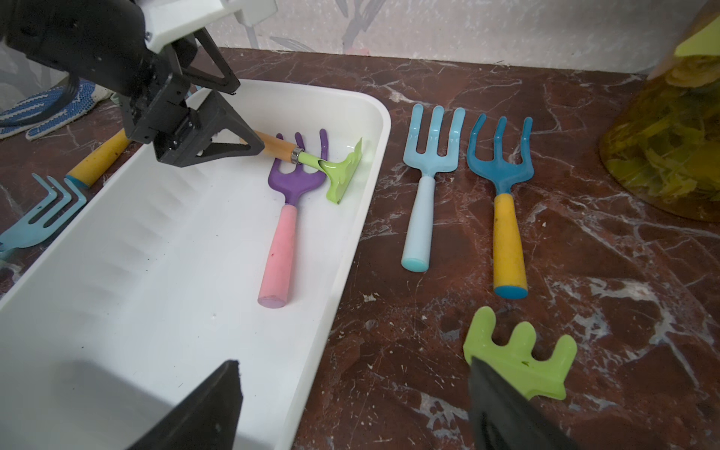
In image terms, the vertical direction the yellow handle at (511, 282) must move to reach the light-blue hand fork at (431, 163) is up.
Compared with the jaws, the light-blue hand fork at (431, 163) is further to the right in the image.
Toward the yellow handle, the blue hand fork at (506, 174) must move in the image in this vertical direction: down.
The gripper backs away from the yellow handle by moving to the left.
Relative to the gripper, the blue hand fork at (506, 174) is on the right.
